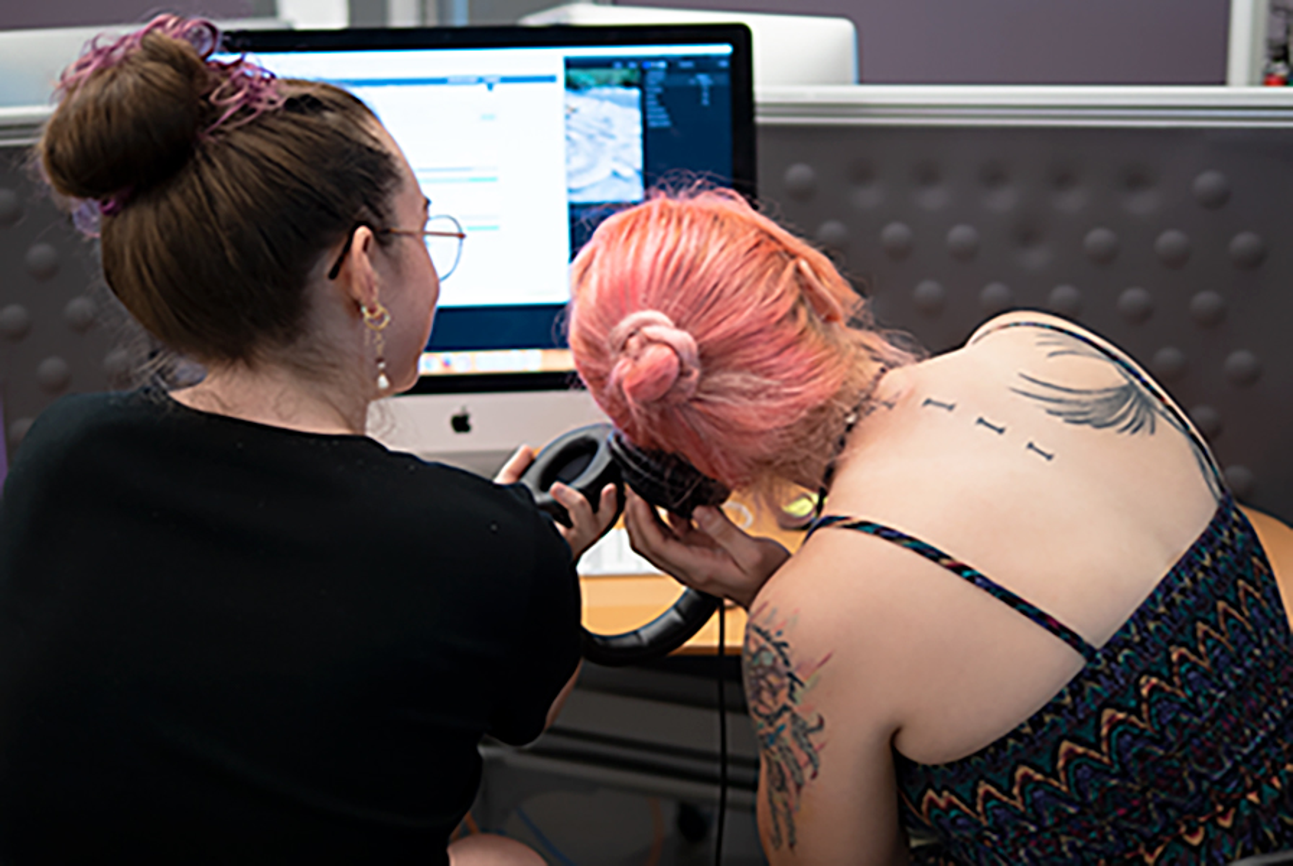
### Please estimate the real-world length of the headphone ear cup at (665, 478), taking its longest visible dimension.
3.5 in

### Estimate the camera's range to the black over-ear headphones at (654, 485).
41.5 in

### How far apart, point to point, are the black over-ear headphones at (654, 485) and the computer monitor at (528, 189)?
15.1 in

### Depth estimate for the headphone ear cup at (665, 478), please.
41.1 in

